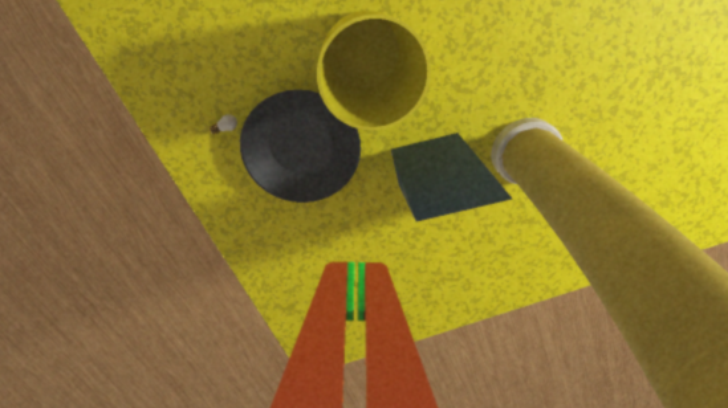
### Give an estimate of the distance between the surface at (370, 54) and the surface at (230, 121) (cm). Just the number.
18.9

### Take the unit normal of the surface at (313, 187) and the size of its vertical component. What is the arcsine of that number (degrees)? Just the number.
53

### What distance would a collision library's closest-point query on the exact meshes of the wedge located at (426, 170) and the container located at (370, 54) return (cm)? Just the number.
7.9

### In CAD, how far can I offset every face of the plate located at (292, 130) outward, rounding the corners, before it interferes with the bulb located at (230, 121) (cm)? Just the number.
1.4

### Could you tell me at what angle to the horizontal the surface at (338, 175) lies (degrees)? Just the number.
37

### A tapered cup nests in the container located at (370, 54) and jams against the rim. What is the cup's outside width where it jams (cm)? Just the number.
9.7

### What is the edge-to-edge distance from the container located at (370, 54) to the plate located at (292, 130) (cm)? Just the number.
1.6

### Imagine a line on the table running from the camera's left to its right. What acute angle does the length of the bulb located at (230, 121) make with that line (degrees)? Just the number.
24

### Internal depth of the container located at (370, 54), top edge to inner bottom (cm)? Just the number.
13.9

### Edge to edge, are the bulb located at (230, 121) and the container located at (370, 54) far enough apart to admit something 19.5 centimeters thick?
no

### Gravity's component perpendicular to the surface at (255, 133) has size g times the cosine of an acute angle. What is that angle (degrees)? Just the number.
37

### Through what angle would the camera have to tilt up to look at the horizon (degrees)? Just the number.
61

